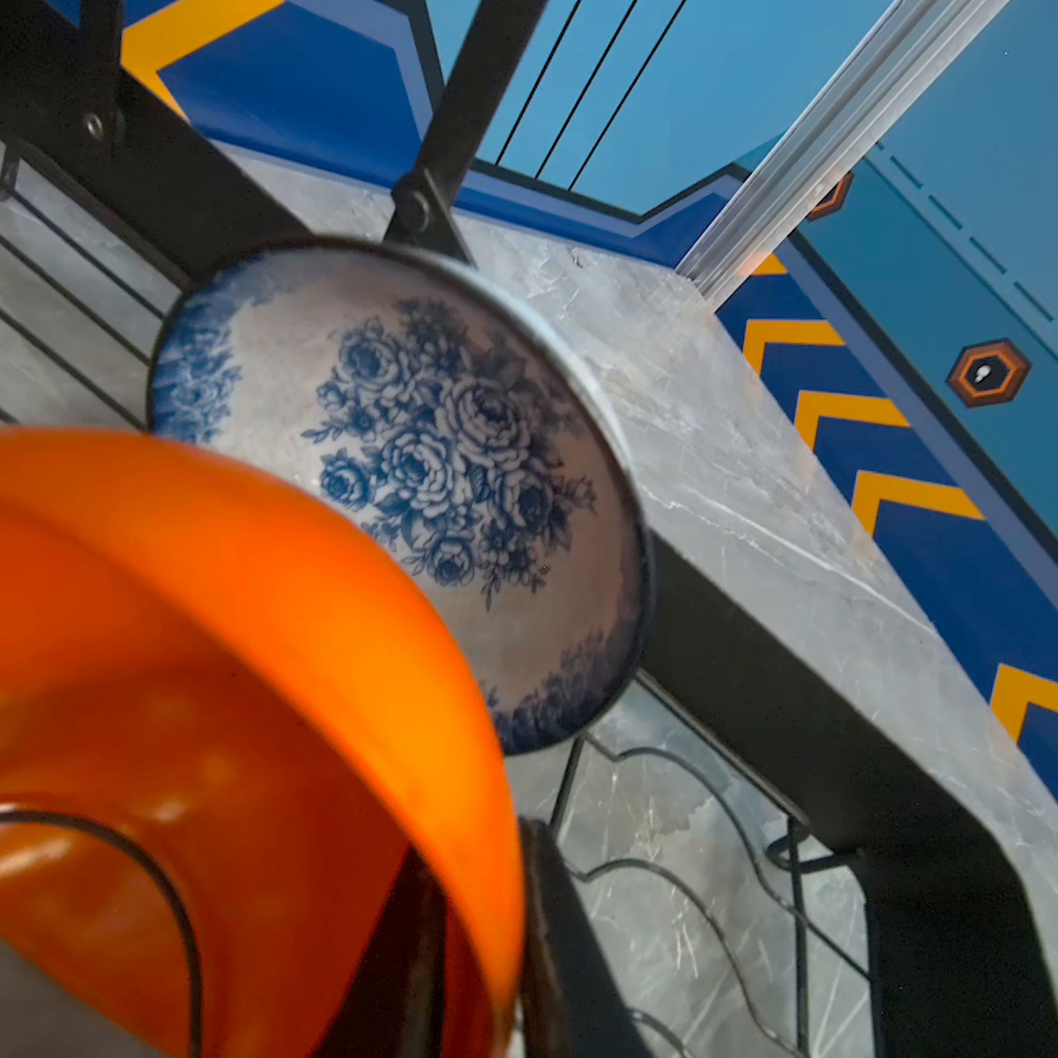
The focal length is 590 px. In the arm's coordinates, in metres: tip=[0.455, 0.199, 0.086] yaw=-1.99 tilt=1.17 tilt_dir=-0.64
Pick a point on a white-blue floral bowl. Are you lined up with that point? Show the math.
White-blue floral bowl: at (351, 365)
Going straight down, the gripper lands at: (336, 904)
Offset right in the picture ≈ -0.029 m (as if seen from straight overhead; perspective puts the point's pixel right of the landing spot)
Offset up in the picture ≈ 0.107 m
Picture right, in the arm's axes = (cos(yaw), sin(yaw)) = (cos(-1.99), sin(-1.99)) = (-0.407, -0.913)
Picture up, in the arm's axes = (-sin(yaw), cos(yaw)) = (0.913, -0.407)
Move = offset right × picture right + offset up × picture up = -0.029 × (-0.407, -0.913) + 0.107 × (0.913, -0.407) = (0.109, -0.017) m
Target = tip + move = (0.455, 0.199) + (0.109, -0.017) = (0.564, 0.182) m
Distance to move = √(0.109² + (-0.017)²) = 0.110 m
Lined up (within 0.02 m)? 0.110 ≥ 0.02, so no
